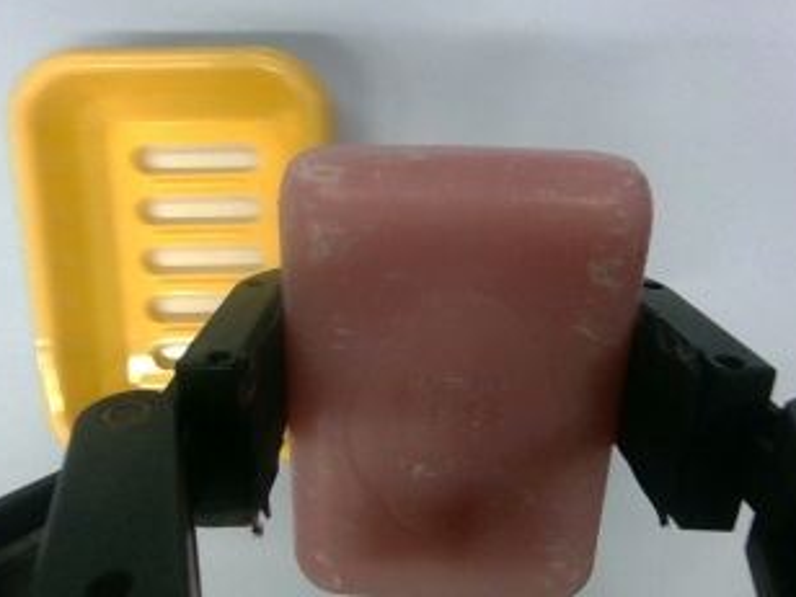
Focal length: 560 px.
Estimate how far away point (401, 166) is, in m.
0.07
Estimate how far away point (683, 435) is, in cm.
6.9
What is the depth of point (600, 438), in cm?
7.8
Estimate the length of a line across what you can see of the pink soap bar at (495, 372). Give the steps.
True size ≈ 4.6 cm
Opposite edges: (292, 368), (625, 376)
Size in the image = √((625 − 292)² + (376 − 368)²) = 333 px
